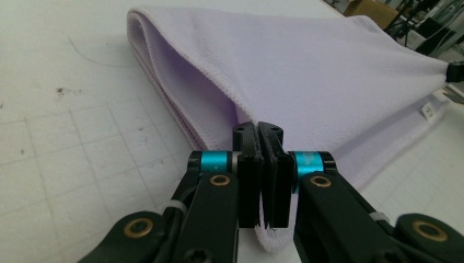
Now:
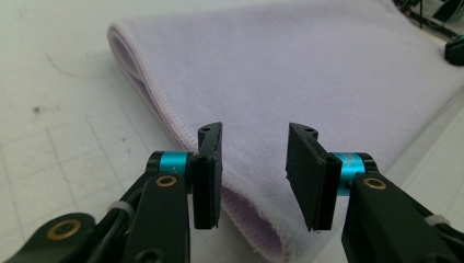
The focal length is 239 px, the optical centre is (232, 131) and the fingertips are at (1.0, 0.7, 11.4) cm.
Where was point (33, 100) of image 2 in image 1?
[56, 80]
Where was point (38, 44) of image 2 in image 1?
[61, 26]
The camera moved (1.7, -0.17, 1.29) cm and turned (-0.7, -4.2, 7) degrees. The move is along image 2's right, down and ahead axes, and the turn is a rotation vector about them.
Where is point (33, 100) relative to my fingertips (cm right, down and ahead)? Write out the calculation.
Match in image 1: (56, 80)
Lens distortion: small
Corrected for the turn = (56, 80) rotated by (0.7, 4.2, -7) degrees = (77, 99)
Shift in x = 77 - 33 = 44 px
Pixels from centre = 77 - 232 = -155 px
Depth = (focal length × move right - pixels from centre × move ahead) / shift = (239 × 1.7 - (-155) × 1.29) / 44 = (406.3 - (-199.95)) / 44 = 606.25 / 44 = 13.8 cm
Right of the camera ≈ -11.7 cm
Down from the camera ≈ -1.8 cm
From the fingertips = (right, down, depth) - fingertips = (-11.7, -1.8, 13.8) - (1.0, 0.7, 11.4) = (-12.7, -2.5, 2.4) cm
Is that point where the fingertips would close? no
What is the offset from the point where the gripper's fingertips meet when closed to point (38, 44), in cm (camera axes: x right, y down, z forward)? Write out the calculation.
Match in image 1: (61, 26)
Lens distortion: small
Corrected for the turn = (61, 26) rotated by (0.7, 4.2, -7) degrees = (75, 47)
Shift in x = 75 - 38 = 37 px
Pixels from centre = 75 - 232 = -157 px
Depth = (focal length × move right - pixels from centre × move ahead) / shift = (239 × 1.7 - (-157) × 1.29) / 37 = (406.3 - (-202.53)) / 37 = 608.83 / 37 = 16.5 cm
Right of the camera = (x - centre x) × depth / focal length = (38 - 232) × 16.5 / 239 = -13.4 cm
Down from the camera = (y - centre y) × depth / focal length = (44 - 131) × 16.5 / 239 = -6.0 cm
From the fingertips = (right, down, depth) - fingertips = (-13.4, -6.0, 16.5) - (1.0, 0.7, 11.4) = (-14.4, -6.7, 5.1) cm
Is that point where the fingertips would close? no
